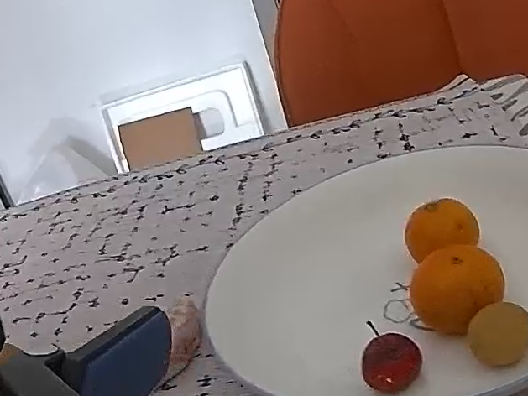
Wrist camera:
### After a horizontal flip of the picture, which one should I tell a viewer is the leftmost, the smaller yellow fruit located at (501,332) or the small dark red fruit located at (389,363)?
the smaller yellow fruit

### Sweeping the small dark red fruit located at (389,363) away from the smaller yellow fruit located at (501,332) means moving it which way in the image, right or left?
left

